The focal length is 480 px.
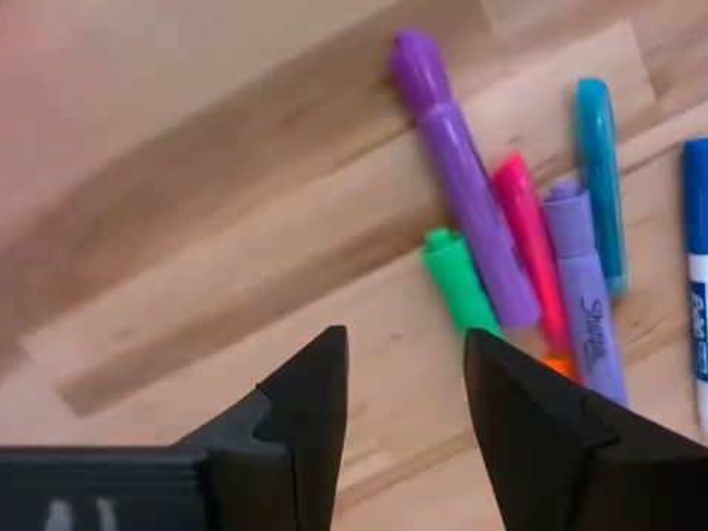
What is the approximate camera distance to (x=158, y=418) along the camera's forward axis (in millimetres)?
214

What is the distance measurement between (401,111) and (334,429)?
0.447ft

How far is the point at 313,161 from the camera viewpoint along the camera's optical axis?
189mm

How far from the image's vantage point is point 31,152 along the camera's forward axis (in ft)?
0.61

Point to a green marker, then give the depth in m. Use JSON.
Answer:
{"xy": [460, 280], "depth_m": 0.188}

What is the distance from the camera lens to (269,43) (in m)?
0.18

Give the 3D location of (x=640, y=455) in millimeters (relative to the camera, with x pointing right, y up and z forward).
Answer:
(34, -23, 55)

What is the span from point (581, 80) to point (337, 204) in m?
0.11

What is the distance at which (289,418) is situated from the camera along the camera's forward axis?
0.07 m

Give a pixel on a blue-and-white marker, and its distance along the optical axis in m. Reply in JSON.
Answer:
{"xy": [699, 280], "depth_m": 0.198}

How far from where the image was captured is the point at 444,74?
17.4 centimetres

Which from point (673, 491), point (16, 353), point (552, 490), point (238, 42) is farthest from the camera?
point (16, 353)

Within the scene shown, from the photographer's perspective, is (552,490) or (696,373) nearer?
(552,490)

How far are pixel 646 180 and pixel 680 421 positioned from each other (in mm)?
119

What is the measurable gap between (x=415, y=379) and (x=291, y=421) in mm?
156

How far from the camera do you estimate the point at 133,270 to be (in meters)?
0.20

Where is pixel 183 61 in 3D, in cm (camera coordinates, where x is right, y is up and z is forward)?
(-6.3, 7.6, 17.9)

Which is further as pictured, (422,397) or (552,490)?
(422,397)

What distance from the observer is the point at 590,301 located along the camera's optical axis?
19.2cm

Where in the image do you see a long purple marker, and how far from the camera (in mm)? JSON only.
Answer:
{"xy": [460, 176], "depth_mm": 179}
